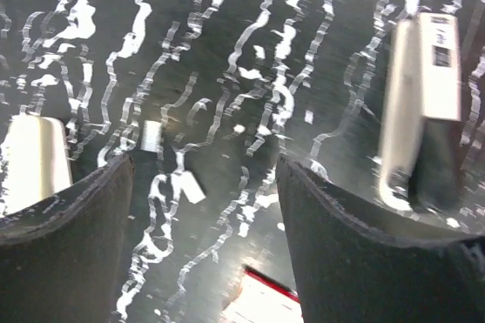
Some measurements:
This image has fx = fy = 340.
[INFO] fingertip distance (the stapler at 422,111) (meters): 0.173
